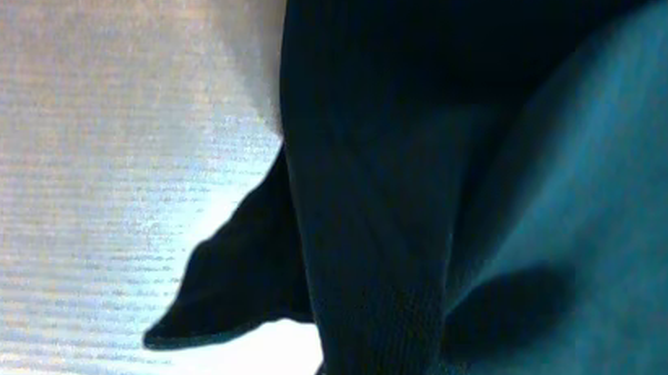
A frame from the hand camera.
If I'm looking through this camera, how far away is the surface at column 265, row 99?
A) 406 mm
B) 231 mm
B) 231 mm
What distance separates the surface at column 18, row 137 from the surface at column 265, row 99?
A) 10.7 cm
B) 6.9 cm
A) 10.7 cm
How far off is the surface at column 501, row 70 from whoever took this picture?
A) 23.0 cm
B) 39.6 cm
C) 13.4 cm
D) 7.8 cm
A) 23.0 cm
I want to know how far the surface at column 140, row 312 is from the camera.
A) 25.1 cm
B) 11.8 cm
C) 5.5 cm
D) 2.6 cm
A) 25.1 cm
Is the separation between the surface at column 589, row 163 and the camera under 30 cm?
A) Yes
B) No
A) Yes
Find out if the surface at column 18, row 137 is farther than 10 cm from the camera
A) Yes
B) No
A) Yes
